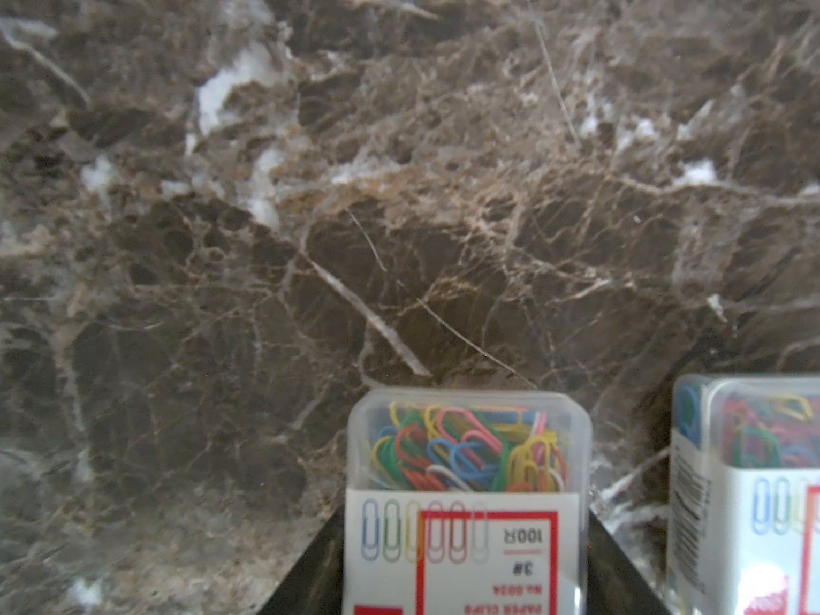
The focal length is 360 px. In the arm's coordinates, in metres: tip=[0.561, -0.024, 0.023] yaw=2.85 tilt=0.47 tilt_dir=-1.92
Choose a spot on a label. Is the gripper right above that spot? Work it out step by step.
Label: pixel (462, 565)
Where the gripper would land: (461, 523)
Offset right in the picture ≈ 0.000 m
Offset up in the picture ≈ 0.004 m
Picture right, in the arm's axes = (cos(yaw), sin(yaw)) = (cos(2.85), sin(2.85)) = (-0.958, 0.287)
Picture up, in the arm's axes = (-sin(yaw), cos(yaw)) = (-0.287, -0.958)
Move = offset right · picture right + offset up · picture up = 0.000 · (-0.958, 0.287) + 0.004 · (-0.287, -0.958) = (-0.001, -0.004) m
Goal = tip + move = (0.561, -0.024) + (-0.001, -0.004) = (0.560, -0.028) m
Distance to move = √((-0.001)² + (-0.004)²) = 0.004 m
Lined up (within 0.02 m)? 0.004 < 0.02, so yes
